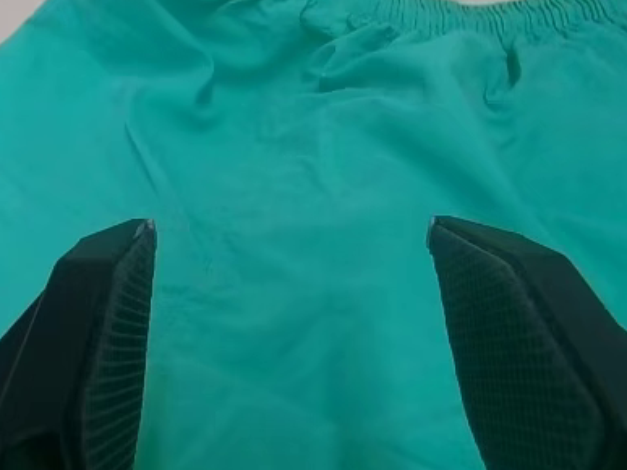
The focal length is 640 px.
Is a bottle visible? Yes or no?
No
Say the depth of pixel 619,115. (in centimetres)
24.6 centimetres
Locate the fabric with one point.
373,115
